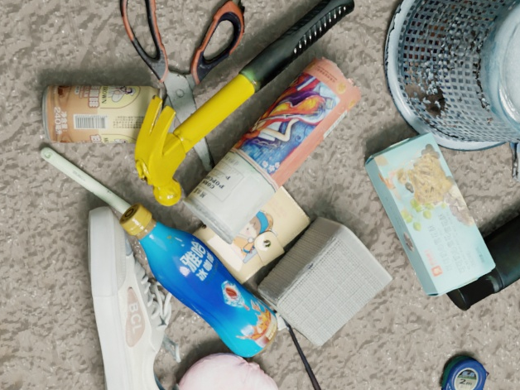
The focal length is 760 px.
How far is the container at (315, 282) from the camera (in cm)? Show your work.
Edge pixels: (282, 318), (361, 240)
Physical size across the view ≈ 12.4 cm
Size in pixels = sqrt((361 - 282)^2 + (318 - 240)^2) = 111 px
Depth = focal length * physical size / size in pixels = 760 * 12.4 / 111 = 84.9 cm
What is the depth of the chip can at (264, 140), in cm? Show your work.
Edge pixels: (342, 73), (203, 223)
Physical size across the view ≈ 22.0 cm
Size in pixels = sqrt((342 - 203)^2 + (223 - 73)^2) = 205 px
Depth = focal length * physical size / size in pixels = 760 * 22.0 / 205 = 81.6 cm
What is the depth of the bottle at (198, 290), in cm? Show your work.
Edge pixels: (127, 209), (266, 346)
Physical size across the view ≈ 21.1 cm
Size in pixels = sqrt((266 - 127)^2 + (346 - 209)^2) = 195 px
Depth = focal length * physical size / size in pixels = 760 * 21.1 / 195 = 82.2 cm
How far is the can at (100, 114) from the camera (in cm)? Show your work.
Edge pixels: (45, 92), (158, 93)
Physical size across the view ≈ 11.5 cm
Size in pixels = sqrt((158 - 45)^2 + (93 - 92)^2) = 113 px
Depth = focal length * physical size / size in pixels = 760 * 11.5 / 113 = 77.3 cm
